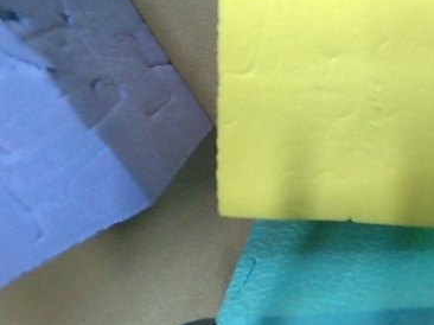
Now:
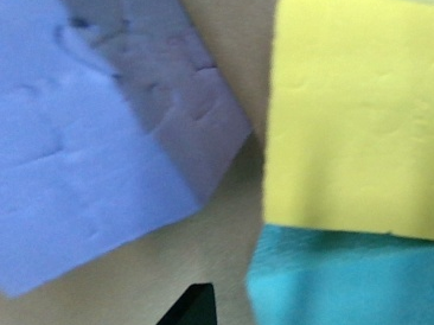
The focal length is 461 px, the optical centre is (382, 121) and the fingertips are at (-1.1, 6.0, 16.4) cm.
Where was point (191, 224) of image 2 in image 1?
[155, 226]
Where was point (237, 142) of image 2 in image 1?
[195, 139]
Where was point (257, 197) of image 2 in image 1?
[214, 191]
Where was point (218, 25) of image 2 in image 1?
[171, 21]
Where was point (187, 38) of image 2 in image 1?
[138, 34]
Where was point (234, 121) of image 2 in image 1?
[192, 117]
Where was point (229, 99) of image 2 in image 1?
[186, 95]
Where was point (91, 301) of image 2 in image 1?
[58, 314]
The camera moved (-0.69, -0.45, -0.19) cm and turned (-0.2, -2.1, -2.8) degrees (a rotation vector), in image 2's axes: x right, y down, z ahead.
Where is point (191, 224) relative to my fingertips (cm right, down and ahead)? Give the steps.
Match in image 1: (155, 226)
Lens distortion: small
Corrected for the turn = (155, 226) rotated by (0.2, 2.1, 2.8) degrees = (171, 212)
Parallax in x = 171 − 191 = -20 px
Pixels from centre = 171 − 382 = -211 px
Depth = (focal length × move right − pixels from centre × move ahead) ÷ parallax = (461 × (-0.69) − (-211) × (-0.19)) ÷ (-20) = (-318.09 − 40.09) ÷ (-20) = -358.18 ÷ (-20) = 17.9 cm
Right of the camera = (x − centre x) × depth ÷ focal length = (191 − 382) × 17.9 ÷ 461 = -7.4 cm
Down from the camera = (y − centre y) × depth ÷ focal length = (224 − 121) × 17.9 ÷ 461 = 4.0 cm
From the fingertips = (right, down, depth) − fingertips = (-7.4, 4.0, 17.9) − (-1.1, 6.0, 16.4) = (-6.3, -2.0, 1.5) cm
Would the fingertips close on that exact spot? no
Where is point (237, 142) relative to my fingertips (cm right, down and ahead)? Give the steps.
Match in image 1: (195, 139)
Lens distortion: small
Corrected for the turn = (195, 139) rotated by (0.2, 2.1, 2.8) degrees = (214, 129)
Parallax in x = 214 − 237 = -23 px
Pixels from centre = 214 − 382 = -168 px
Depth = (focal length × move right − pixels from centre × move ahead) ÷ parallax = (461 × (-0.69) − (-168) × (-0.19)) ÷ (-23) = (-318.09 − 31.92) ÷ (-23) = -350.01 ÷ (-23) = 15.2 cm
Right of the camera = (x − centre x) × depth ÷ focal length = (237 − 382) × 15.2 ÷ 461 = -4.8 cm
Down from the camera = (y − centre y) × depth ÷ focal length = (142 − 121) × 15.2 ÷ 461 = 0.7 cm
From the fingertips = (right, down, depth) − fingertips = (-4.8, 0.7, 15.2) − (-1.1, 6.0, 16.4) = (-3.7, -5.3, -1.2) cm
Would the fingertips close on that exact spot? no
